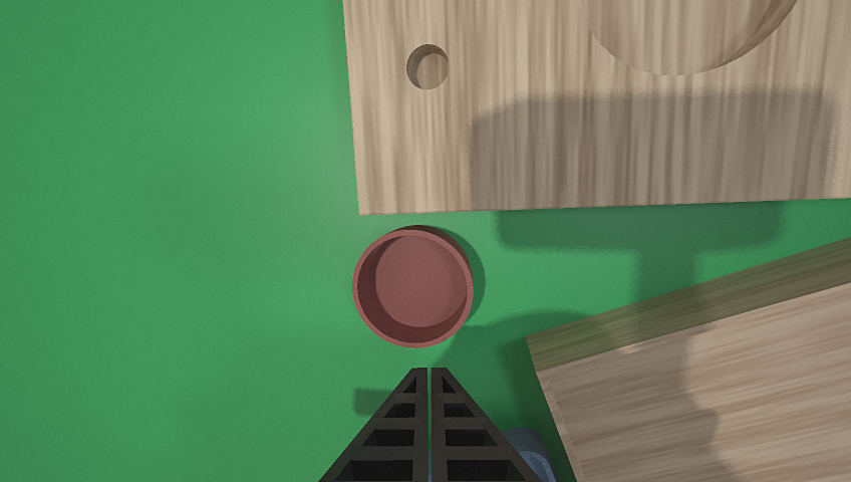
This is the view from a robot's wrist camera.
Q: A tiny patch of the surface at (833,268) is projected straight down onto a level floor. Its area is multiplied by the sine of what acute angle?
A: About 0 deg
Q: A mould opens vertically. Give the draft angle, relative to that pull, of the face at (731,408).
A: About 90 deg
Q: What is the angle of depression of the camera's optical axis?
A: About 78 deg
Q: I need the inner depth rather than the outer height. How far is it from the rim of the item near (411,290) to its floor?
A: About 1.3 centimetres
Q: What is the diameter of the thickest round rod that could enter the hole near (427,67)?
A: About 1.1 centimetres
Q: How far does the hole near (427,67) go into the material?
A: About 0.7 centimetres
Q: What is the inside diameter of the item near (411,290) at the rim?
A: About 3.7 centimetres
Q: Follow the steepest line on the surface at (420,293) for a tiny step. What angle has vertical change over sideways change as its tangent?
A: About 0 deg
